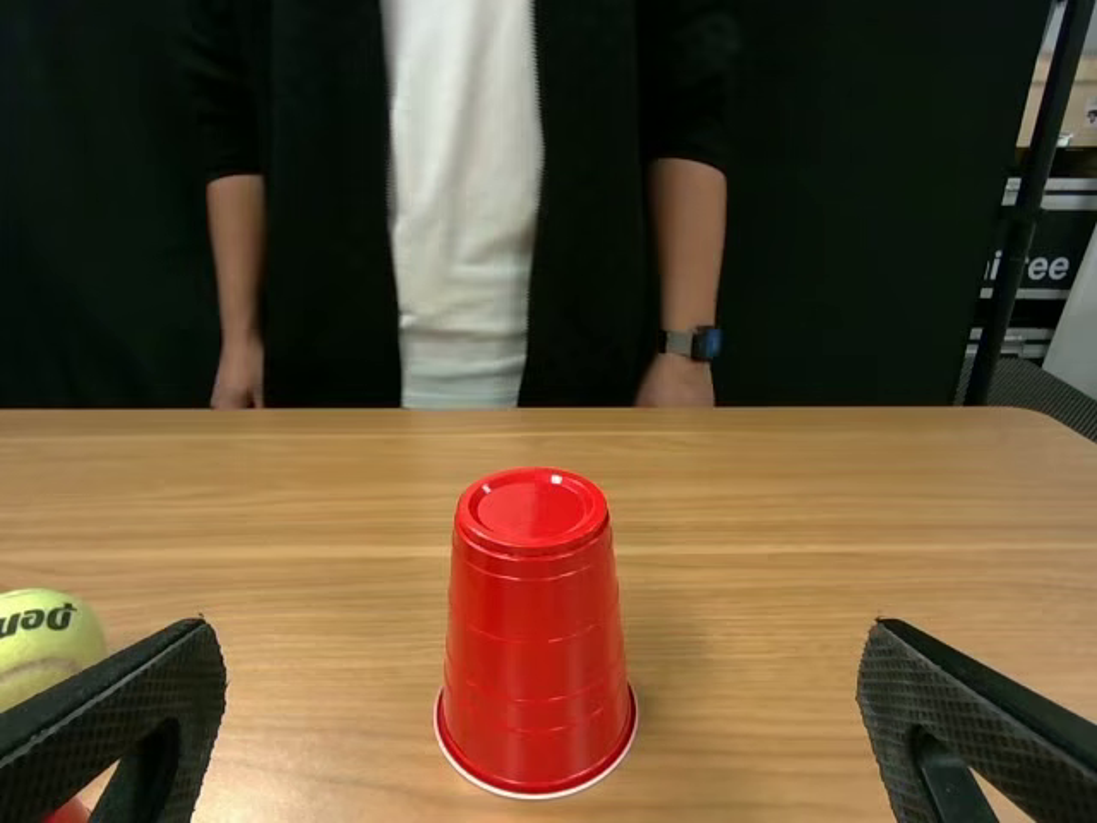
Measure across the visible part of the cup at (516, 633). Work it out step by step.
Real size ~ 7.2 cm
Endpoints: (448, 633), (621, 633)
Size in pixels = 621 - 448 = 173 px
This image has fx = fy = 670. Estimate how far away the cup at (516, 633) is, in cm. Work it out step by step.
Depth = focal length * real size / size in pixels = 670 * 7.2 / 173 = 27.9 cm
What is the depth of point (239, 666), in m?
0.346
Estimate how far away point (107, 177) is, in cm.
69.1
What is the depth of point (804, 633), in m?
0.362
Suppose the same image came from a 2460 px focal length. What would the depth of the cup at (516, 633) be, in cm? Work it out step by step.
Depth = focal length * real size / size in pixels = 2460 * 7.2 / 173 = 102.4 cm
